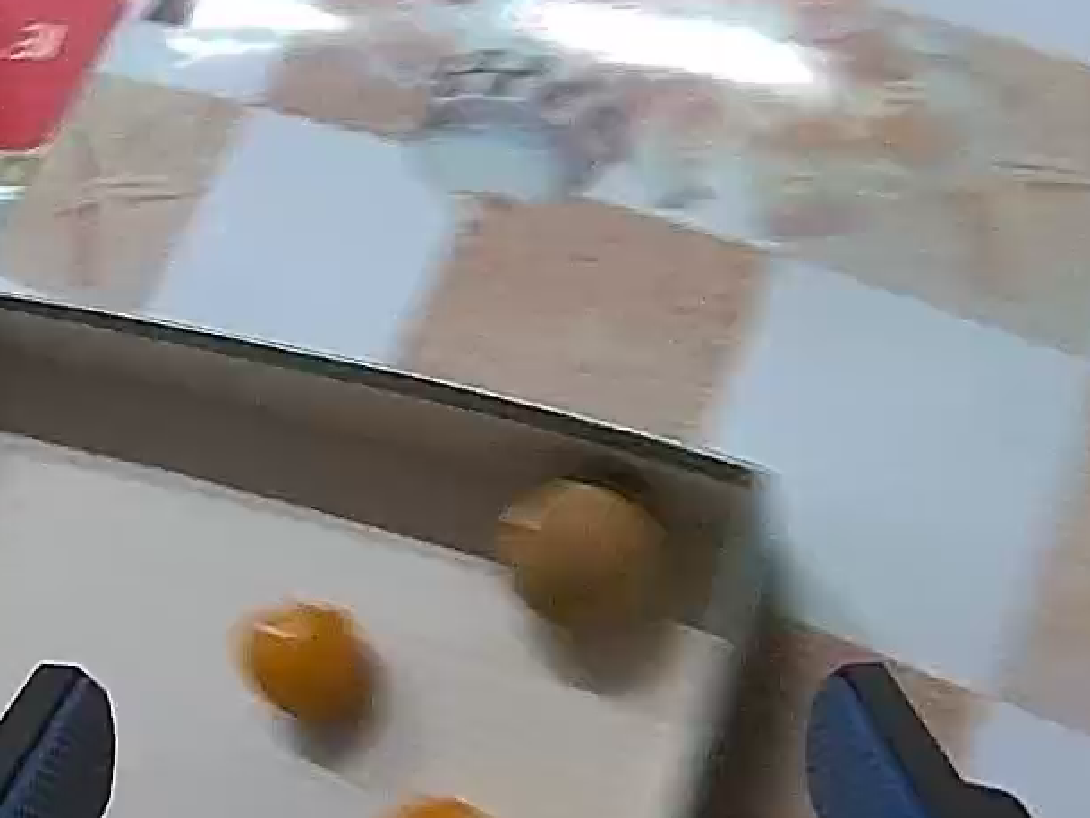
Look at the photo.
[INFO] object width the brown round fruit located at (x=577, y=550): 0.027 m
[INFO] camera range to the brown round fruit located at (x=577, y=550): 0.175 m
